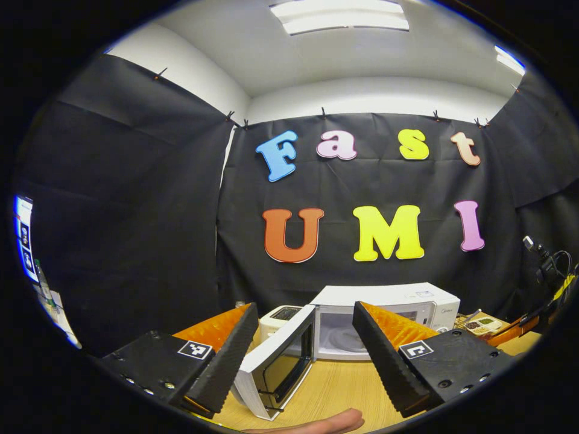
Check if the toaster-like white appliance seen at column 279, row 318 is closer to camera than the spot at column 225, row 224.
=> yes
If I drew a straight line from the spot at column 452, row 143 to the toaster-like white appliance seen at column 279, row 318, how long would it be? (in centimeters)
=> 138.6 cm
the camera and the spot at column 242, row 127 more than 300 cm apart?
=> no
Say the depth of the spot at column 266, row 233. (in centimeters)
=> 98.5 cm
